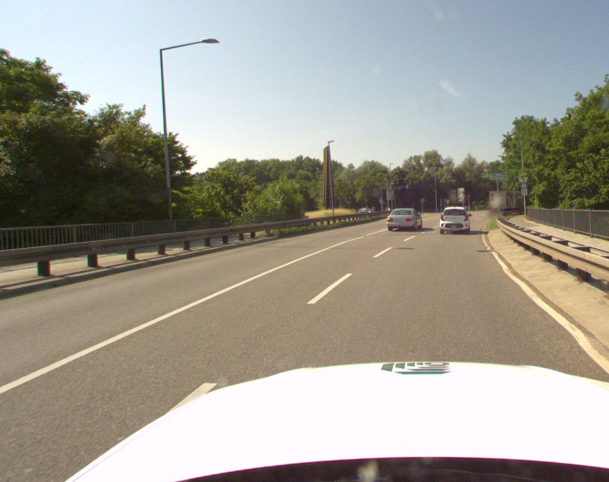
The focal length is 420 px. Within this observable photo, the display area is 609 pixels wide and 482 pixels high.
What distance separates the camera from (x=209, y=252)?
51.4ft

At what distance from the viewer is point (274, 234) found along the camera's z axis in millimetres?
21869

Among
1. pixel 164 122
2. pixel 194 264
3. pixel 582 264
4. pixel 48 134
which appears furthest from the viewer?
pixel 164 122

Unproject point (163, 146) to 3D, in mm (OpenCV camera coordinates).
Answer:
(-6549, -4657, 22690)

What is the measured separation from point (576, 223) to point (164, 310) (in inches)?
605

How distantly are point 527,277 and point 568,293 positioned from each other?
1812mm

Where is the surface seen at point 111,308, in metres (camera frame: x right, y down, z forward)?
(-2.81, 0.99, 7.53)

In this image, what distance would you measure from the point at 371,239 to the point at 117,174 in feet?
36.0

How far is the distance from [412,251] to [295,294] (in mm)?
6902

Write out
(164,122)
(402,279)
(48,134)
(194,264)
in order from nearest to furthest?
1. (402,279)
2. (194,264)
3. (48,134)
4. (164,122)

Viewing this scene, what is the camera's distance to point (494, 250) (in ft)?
42.0

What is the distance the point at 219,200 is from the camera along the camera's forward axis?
34.2 metres

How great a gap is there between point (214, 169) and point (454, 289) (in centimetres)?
2884

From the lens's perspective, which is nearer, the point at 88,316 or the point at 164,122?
the point at 88,316

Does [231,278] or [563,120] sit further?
[563,120]

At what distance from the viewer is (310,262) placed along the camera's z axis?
39.5 ft

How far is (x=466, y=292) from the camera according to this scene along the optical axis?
6.91 m

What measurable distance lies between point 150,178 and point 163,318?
15.4m

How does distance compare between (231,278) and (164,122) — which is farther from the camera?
(164,122)

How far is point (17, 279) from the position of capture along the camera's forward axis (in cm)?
1075

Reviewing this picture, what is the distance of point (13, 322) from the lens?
704 centimetres

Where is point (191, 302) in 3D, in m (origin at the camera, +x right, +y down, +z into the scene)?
(-1.68, 0.96, 7.54)

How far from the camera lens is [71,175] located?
2165 cm
